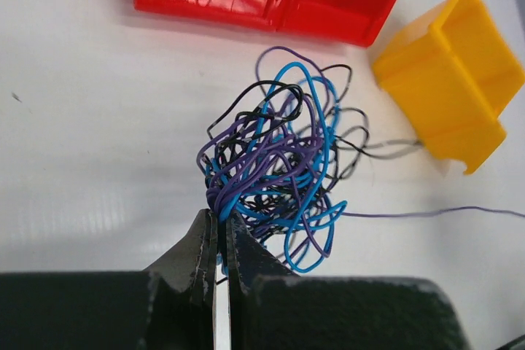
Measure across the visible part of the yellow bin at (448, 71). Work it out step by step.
True span ≈ 15.4 cm
Opposite edges: (414, 21), (503, 140)
Apparent span = sqrt((503 - 414)^2 + (140 - 21)^2) = 149 px
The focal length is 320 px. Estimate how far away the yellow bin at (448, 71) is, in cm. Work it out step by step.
Distance = focal length * true span / apparent span = 320 * 15.4 / 149 = 33.1 cm
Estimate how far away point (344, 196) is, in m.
0.31
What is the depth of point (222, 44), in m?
0.28
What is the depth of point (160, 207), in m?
0.22
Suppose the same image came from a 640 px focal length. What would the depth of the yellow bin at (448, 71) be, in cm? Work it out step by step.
Distance = focal length * true span / apparent span = 640 * 15.4 / 149 = 66.1 cm
